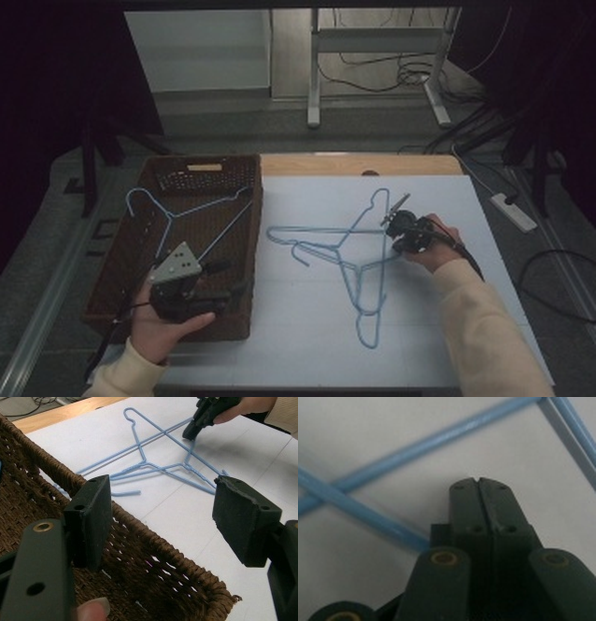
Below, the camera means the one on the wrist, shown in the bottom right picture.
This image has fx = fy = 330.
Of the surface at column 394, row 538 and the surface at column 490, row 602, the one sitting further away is the surface at column 394, row 538.
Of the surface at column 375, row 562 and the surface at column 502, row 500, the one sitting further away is the surface at column 375, row 562.
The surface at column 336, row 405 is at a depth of 10.0 centimetres.
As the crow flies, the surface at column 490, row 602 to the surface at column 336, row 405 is 7.4 centimetres.
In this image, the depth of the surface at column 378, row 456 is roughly 10.4 centimetres.
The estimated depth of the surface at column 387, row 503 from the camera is 10.6 centimetres.
